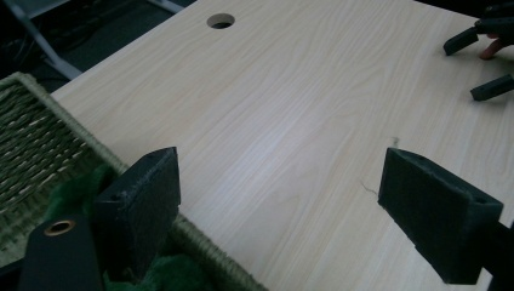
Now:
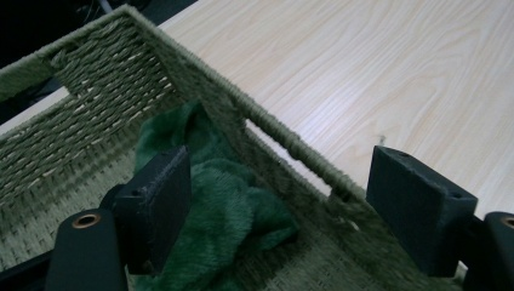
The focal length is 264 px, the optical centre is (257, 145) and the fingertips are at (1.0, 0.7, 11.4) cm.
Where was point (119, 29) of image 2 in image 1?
[12, 98]
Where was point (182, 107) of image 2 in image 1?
[93, 171]
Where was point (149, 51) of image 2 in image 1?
[54, 115]
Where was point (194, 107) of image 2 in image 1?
[106, 171]
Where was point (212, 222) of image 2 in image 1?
out of view
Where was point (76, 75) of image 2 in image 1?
out of view
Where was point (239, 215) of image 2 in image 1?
out of view
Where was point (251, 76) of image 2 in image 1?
[176, 126]
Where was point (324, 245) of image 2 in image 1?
out of view
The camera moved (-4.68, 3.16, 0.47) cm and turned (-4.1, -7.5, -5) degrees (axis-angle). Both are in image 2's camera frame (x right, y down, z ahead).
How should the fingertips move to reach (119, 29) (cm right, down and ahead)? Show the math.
In image 1: (12, 98)
Lens distortion: small
Corrected for the turn = (12, 98) rotated by (4.1, 7.5, 5) degrees = (71, 66)
Disparity in x = 71 - 119 = -48 px
Pixels from centre = 71 - 257 = -186 px
Depth = (focal length × move right - pixels from centre × move ahead) / disparity = (264 × (-4.68) - (-186) × 0.47) / (-48) = (-1235.52 - (-87.42)) / (-48) = -1148.1 / (-48) = 23.9 cm
Right of the camera ≈ -12.6 cm
Down from the camera ≈ -10.7 cm
Offset = (right, down, depth) - fingertips = (-12.6, -10.7, 23.9) - (1.0, 0.7, 11.4) = (-13.6, -11.4, 12.5) cm
Between the fingers? no
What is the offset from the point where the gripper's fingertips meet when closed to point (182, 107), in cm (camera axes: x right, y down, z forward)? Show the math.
In image 1: (93, 171)
Lens distortion: small
Corrected for the turn = (93, 171) rotated by (4.1, 7.5, 5) degrees = (137, 139)
Disparity in x = 137 - 182 = -45 px
Pixels from centre = 137 - 257 = -120 px
Depth = (focal length × move right - pixels from centre × move ahead) / disparity = (264 × (-4.68) - (-120) × 0.47) / (-45) = (-1235.52 - (-56.4)) / (-45) = -1179.12 / (-45) = 26.2 cm
Right of the camera = (x - centre x) × depth / focal length = (182 - 257) × 26.2 / 264 = -7.4 cm
Down from the camera = (y - centre y) × depth / focal length = (107 - 145) × 26.2 / 264 = -3.8 cm
Offset = (right, down, depth) - fingertips = (-7.4, -3.8, 26.2) - (1.0, 0.7, 11.4) = (-8.4, -4.5, 14.8) cm
Between the fingers? no
